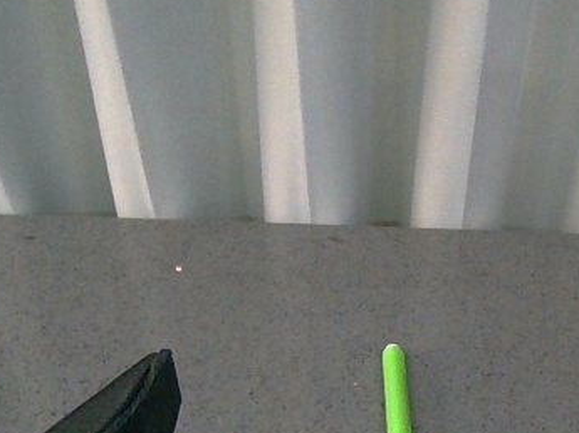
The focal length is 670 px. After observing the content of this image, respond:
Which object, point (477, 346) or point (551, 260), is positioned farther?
point (551, 260)

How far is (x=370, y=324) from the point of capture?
52.9 cm

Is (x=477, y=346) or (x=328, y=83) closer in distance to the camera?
(x=477, y=346)

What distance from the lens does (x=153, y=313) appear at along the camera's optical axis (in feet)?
1.82

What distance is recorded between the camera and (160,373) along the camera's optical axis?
97 millimetres

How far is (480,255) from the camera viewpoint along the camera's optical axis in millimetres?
610

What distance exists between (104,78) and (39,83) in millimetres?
96

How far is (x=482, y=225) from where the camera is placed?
2.154 ft

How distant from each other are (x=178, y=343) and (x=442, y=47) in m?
0.32

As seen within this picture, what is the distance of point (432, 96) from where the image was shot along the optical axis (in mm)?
591

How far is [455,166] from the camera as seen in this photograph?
2.016 feet

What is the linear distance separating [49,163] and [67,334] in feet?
0.79

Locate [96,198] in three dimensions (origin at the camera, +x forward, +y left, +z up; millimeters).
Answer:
(733, 199, 18)

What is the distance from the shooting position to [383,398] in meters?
0.46

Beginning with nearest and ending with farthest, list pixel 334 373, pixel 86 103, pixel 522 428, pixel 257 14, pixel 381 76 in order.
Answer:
pixel 522 428, pixel 334 373, pixel 257 14, pixel 381 76, pixel 86 103

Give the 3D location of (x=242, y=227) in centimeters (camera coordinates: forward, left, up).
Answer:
(67.5, 4.4, -1.1)

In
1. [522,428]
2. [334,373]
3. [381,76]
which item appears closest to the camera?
[522,428]

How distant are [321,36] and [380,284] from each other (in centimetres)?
21.6

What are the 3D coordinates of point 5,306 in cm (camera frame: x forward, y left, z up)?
(57.3, 22.7, -7.3)

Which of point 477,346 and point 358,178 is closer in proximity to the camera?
point 477,346

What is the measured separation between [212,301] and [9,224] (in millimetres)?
252

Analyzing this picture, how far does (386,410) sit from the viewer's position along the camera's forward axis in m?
0.44

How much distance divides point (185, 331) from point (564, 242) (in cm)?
36.6
